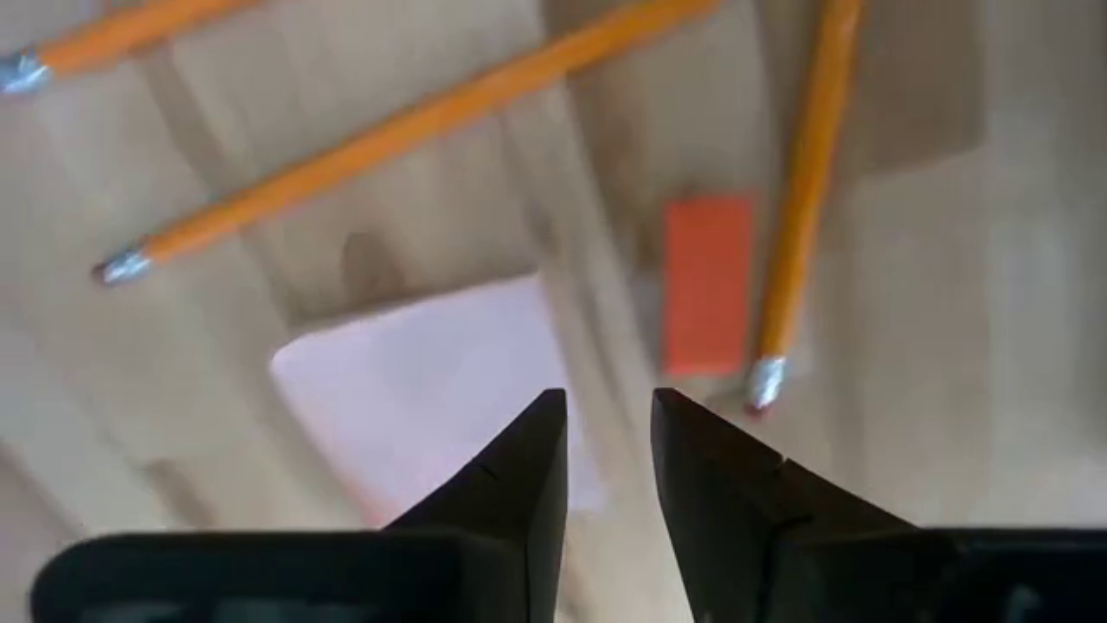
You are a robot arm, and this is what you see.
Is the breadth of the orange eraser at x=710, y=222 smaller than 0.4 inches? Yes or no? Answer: no
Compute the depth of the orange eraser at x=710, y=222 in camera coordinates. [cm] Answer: From the viewpoint of this photo, the orange eraser at x=710, y=222 is 13.9 centimetres away.
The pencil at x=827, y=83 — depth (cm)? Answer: From the viewpoint of this photo, the pencil at x=827, y=83 is 12.2 centimetres away.
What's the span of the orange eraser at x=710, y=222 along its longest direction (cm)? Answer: The maximum extent of the orange eraser at x=710, y=222 is roughly 4.8 centimetres.
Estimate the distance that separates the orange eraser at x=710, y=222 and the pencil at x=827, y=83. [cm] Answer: Straight-line distance, the orange eraser at x=710, y=222 to the pencil at x=827, y=83: 3.9 centimetres.
